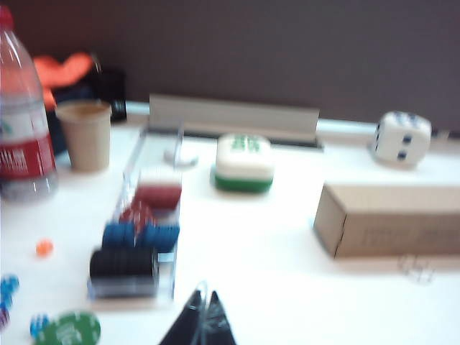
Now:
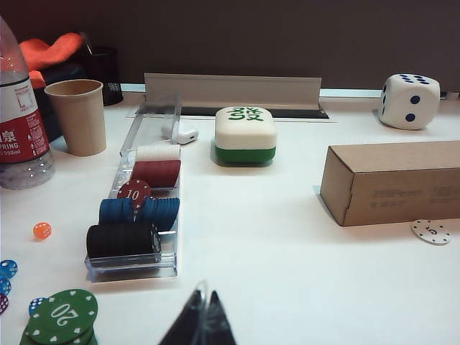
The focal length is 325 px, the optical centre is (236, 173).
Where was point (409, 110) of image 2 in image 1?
[401, 149]
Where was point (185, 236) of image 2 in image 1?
[183, 259]
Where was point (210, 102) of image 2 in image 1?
[211, 125]
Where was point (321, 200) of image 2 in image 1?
[315, 232]
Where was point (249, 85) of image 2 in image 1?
[250, 112]
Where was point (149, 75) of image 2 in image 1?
[154, 97]
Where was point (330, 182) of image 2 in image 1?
[323, 216]
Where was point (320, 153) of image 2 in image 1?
[316, 186]
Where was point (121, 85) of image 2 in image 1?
[126, 103]
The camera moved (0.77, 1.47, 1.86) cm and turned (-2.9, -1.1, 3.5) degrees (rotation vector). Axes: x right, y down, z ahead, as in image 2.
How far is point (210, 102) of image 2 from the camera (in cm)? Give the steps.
Match in image 1: (211, 125)
Lens distortion: small
Corrected for the turn = (211, 125) rotated by (2.9, 1.1, -3.5) degrees = (214, 110)
Parallax in y = 110 - 102 = 8 px, too small to triangulate
Depth ~ 70.0 cm
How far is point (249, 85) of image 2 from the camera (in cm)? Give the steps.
Match in image 1: (250, 112)
Lens distortion: small
Corrected for the turn = (250, 112) rotated by (2.9, 1.1, -3.5) degrees = (252, 94)
Parallax in y = 94 - 85 = 9 px, too small to triangulate
Depth ~ 68.8 cm
